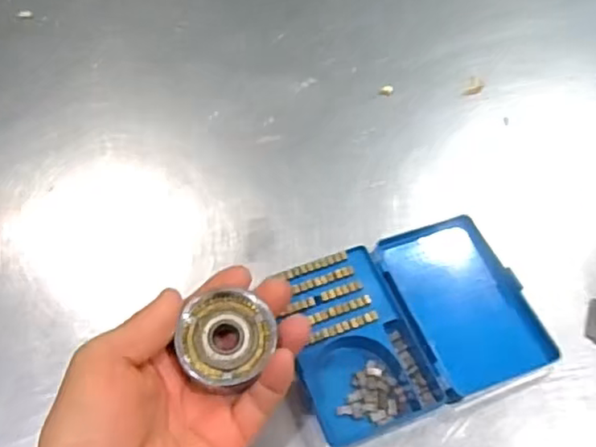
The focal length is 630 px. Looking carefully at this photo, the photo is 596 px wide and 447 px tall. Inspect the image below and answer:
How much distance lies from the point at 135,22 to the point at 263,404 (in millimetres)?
358

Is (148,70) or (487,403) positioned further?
(148,70)

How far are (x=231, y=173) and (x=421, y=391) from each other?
0.193m

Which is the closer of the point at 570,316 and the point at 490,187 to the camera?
the point at 570,316

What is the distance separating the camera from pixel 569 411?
1.188 feet

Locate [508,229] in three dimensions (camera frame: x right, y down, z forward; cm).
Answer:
(13.6, 0.4, 41.6)

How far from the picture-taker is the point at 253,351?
30.0 centimetres

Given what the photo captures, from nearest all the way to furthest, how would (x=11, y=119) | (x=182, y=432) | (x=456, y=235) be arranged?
(x=182, y=432), (x=456, y=235), (x=11, y=119)

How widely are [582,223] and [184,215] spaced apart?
0.857 ft

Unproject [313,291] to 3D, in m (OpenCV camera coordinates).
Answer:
(0.009, 0.039, 0.366)

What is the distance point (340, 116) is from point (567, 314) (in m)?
0.204

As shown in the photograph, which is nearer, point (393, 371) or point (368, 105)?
point (393, 371)

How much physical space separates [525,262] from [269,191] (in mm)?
172

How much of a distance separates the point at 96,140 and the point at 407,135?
226 mm

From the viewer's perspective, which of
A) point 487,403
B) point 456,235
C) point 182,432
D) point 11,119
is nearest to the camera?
point 182,432

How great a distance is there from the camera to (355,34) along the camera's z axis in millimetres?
518

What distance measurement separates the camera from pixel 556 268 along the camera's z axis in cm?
40.4

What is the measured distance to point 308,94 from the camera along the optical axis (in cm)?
48.1

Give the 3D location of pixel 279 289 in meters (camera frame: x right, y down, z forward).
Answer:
(-0.010, 0.034, 0.329)

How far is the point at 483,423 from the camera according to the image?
0.355 meters

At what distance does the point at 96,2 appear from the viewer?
1.714 feet

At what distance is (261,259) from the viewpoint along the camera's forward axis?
15.96 inches

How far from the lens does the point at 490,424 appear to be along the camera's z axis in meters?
0.355
